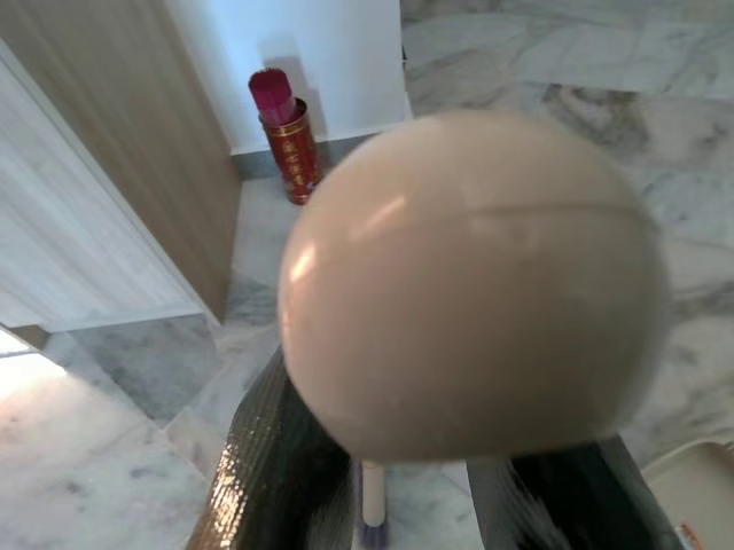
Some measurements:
depth to the surface at (181, 442) (cm): 78.5
measured depth of the broom handle located at (470, 287) (cm): 6.1
the surface at (477, 212) distance from lens (cm): 6.2
the surface at (182, 86) depth (from camera) (cm): 86.0
measured depth of the surface at (86, 380) (cm): 86.1
the surface at (106, 351) depth from viewpoint (cm): 88.9
the surface at (422, 262) distance from lens (cm): 6.2
the surface at (676, 220) depth (cm): 94.1
